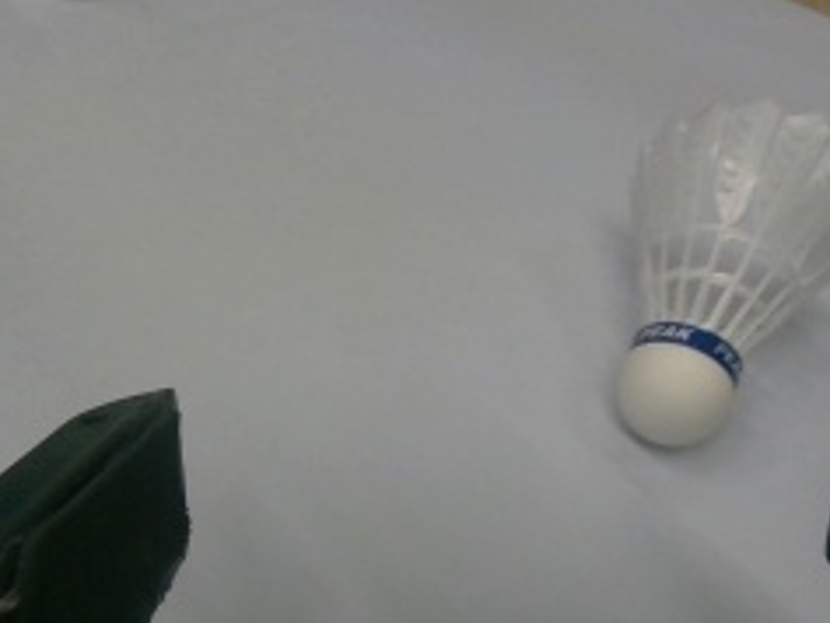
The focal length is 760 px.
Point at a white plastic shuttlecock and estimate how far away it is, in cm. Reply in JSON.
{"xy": [758, 197], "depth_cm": 17.6}
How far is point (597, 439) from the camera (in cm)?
18.2
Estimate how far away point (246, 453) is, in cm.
17.1
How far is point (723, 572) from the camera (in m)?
0.16
